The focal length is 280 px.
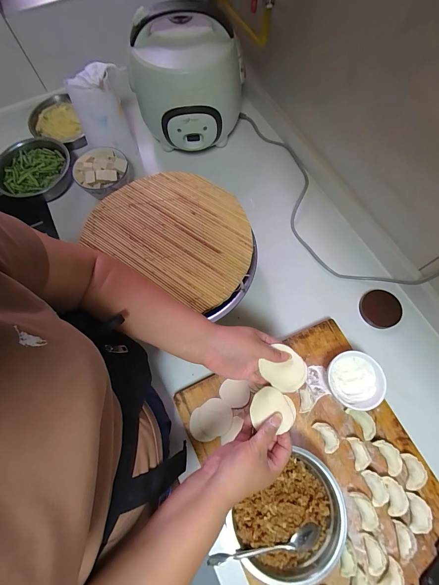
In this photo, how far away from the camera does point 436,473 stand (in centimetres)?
50.4

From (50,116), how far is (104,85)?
0.291m

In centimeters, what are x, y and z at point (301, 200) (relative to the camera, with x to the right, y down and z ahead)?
(20.6, -23.2, 69.9)

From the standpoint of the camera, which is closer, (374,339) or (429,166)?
(374,339)

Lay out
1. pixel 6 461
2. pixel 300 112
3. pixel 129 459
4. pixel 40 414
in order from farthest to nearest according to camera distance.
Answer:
pixel 300 112 → pixel 129 459 → pixel 40 414 → pixel 6 461

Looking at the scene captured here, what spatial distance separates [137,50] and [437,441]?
3.180 ft

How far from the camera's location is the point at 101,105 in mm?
612

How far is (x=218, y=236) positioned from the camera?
0.555 metres

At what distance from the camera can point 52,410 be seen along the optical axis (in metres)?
0.217

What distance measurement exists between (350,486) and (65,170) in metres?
0.909

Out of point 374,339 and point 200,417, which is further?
point 374,339

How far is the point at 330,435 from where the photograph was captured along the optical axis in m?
0.484

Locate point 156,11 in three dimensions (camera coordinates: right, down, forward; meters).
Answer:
(-0.125, -0.557, 0.552)

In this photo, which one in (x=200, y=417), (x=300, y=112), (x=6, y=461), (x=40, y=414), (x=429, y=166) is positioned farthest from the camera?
(x=429, y=166)

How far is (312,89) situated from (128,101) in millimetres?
503

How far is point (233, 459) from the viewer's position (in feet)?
1.096

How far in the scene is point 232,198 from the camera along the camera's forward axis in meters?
0.583

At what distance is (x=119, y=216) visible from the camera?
580 mm

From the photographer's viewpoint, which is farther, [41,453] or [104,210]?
[104,210]

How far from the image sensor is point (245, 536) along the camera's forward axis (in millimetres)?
412

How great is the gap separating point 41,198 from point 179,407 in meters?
0.612

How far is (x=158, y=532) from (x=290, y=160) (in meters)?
0.799

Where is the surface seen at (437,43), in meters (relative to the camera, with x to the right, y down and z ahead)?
(0.565, -0.646, 0.724)
